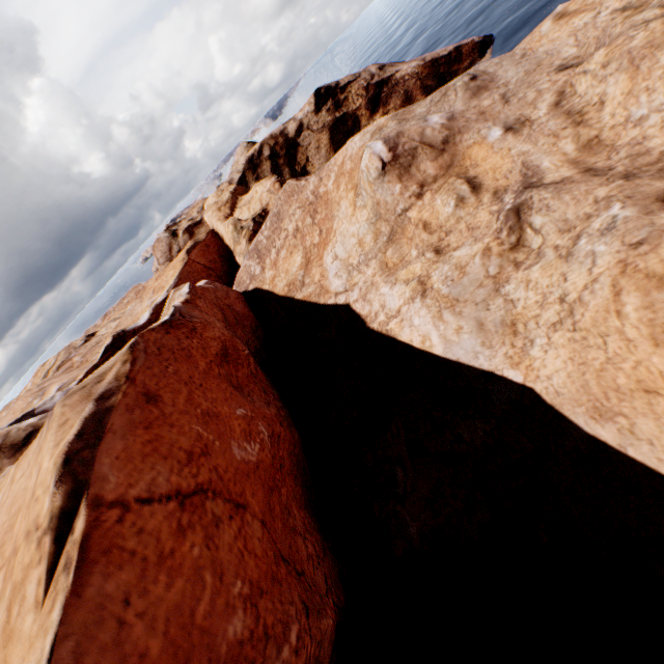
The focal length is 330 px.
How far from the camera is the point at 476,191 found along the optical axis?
539 inches

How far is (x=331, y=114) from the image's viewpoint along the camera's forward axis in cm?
4222

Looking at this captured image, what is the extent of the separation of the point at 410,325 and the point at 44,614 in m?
11.8

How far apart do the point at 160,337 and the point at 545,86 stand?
56.6 ft

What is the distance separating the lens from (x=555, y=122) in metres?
12.4

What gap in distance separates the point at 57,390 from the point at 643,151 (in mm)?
36340

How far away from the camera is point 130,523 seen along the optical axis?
16.1 ft

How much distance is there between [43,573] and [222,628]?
8.37 feet

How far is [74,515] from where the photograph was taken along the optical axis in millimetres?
4844

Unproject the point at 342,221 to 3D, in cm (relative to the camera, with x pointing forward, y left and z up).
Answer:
(1928, -63, 642)

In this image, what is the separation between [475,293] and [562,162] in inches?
220

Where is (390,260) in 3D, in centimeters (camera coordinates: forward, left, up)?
(1622, -286, 347)

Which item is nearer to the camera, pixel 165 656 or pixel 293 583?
pixel 165 656

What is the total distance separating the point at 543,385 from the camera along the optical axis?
9.09m

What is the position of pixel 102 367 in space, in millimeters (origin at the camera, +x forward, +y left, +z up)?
(8156, 5646, -879)

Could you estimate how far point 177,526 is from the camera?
17.8 ft

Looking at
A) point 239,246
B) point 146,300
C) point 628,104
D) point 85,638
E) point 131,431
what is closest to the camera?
point 85,638

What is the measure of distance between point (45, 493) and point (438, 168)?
1682 centimetres

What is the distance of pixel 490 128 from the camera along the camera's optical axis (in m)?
14.1

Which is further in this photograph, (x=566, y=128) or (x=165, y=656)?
(x=566, y=128)

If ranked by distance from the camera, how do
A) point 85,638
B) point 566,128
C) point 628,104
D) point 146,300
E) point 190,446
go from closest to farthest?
point 85,638 → point 190,446 → point 628,104 → point 566,128 → point 146,300

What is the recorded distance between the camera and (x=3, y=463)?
55.7 ft

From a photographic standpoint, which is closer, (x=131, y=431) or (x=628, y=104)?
(x=131, y=431)
